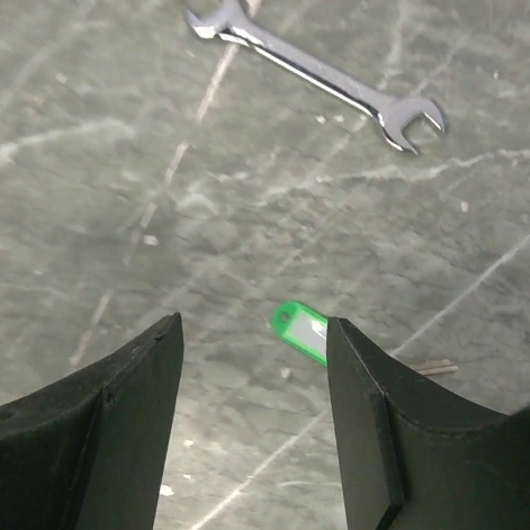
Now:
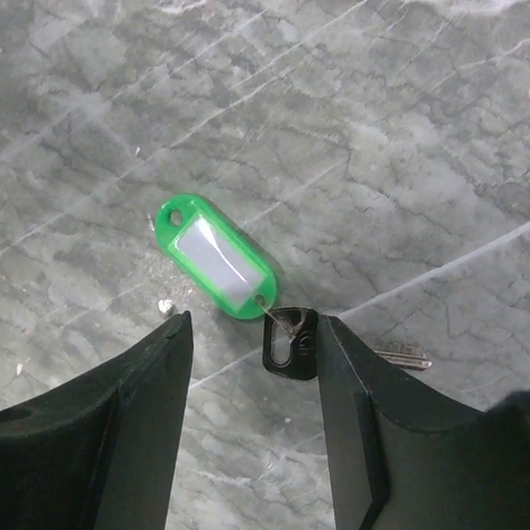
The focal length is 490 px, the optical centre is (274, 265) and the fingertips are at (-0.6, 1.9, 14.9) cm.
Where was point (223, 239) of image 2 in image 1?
[318, 323]
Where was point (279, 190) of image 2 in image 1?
[342, 287]
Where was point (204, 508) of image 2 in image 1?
[339, 511]
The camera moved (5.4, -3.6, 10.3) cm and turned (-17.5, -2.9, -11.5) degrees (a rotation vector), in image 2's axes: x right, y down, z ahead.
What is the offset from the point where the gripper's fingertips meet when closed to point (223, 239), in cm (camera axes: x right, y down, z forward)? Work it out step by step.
In image 1: (318, 323)
Lens distortion: small
Corrected for the turn = (318, 323) rotated by (17.5, 2.9, 11.5) degrees = (346, 183)
Parallax in x = 346 - 223 = 123 px
Pixels from centre = 346 - 274 = 72 px
Depth = (focal length * move right - pixels from centre * move ahead) / parallax = (490 * 5.4 - 72 * 10.3) / 123 = (2646 - 741.6) / 123 = 1904.4 / 123 = 15.5 cm
Right of the camera = (x - centre x) * depth / focal length = (223 - 274) * 15.5 / 490 = -1.6 cm
Down from the camera = (y - centre y) * depth / focal length = (239 - 265) * 15.5 / 490 = -0.8 cm
Offset = (right, down, depth) - fingertips = (-1.6, -0.8, 15.5) - (-0.6, 1.9, 14.9) = (-1.0, -2.7, 0.6) cm
Would the fingertips close on that exact spot? no
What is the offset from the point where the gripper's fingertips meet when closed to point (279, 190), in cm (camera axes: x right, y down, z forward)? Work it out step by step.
In image 1: (342, 287)
Lens distortion: small
Corrected for the turn = (342, 287) rotated by (17.5, 2.9, 11.5) degrees = (379, 151)
Parallax in x = 379 - 279 = 100 px
Pixels from centre = 379 - 274 = 105 px
Depth = (focal length * move right - pixels from centre * move ahead) / parallax = (490 * 5.4 - 105 * 10.3) / 100 = (2646 - 1081.5) / 100 = 1564.5 / 100 = 15.6 cm
Right of the camera = (x - centre x) * depth / focal length = (279 - 274) * 15.6 / 490 = 0.2 cm
Down from the camera = (y - centre y) * depth / focal length = (190 - 265) * 15.6 / 490 = -2.4 cm
Offset = (right, down, depth) - fingertips = (0.2, -2.4, 15.6) - (-0.6, 1.9, 14.9) = (0.8, -4.3, 0.7) cm
Would the fingertips close on that exact spot? no
